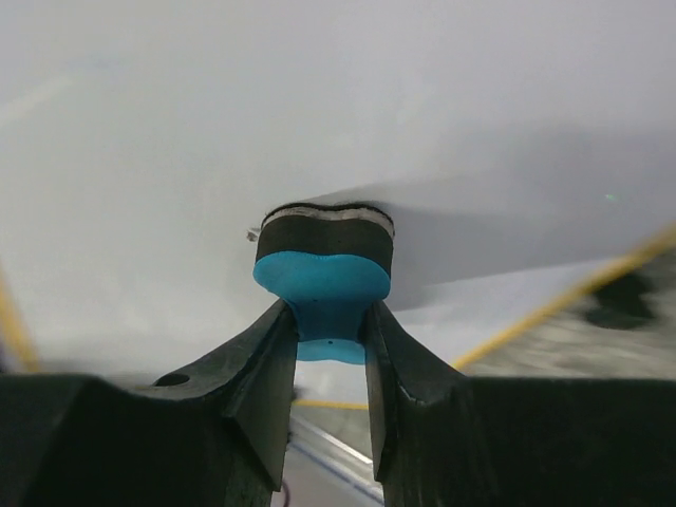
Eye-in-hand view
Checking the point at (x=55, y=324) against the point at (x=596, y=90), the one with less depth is the point at (x=596, y=90).
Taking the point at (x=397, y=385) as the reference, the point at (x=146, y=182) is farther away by 3.7 cm.
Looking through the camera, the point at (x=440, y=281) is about 15.3 cm away.
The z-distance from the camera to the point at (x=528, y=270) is 15.0 cm.
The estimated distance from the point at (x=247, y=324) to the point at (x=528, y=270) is 11.0 cm.
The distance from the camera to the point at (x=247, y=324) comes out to 16.9 cm.
